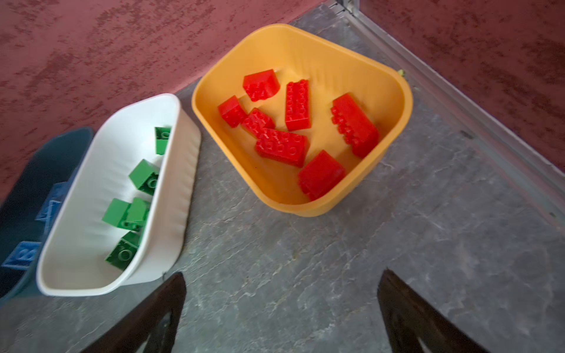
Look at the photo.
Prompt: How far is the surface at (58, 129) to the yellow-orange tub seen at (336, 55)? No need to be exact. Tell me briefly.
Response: 573 mm or so.

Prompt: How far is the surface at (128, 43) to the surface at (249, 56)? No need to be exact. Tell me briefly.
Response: 233 mm or so.

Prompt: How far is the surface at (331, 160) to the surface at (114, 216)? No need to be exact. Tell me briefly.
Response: 291 mm or so.

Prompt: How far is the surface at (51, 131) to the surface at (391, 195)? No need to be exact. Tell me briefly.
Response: 646 mm or so.

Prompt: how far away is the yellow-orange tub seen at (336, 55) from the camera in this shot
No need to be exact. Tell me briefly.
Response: Maybe 221 mm.

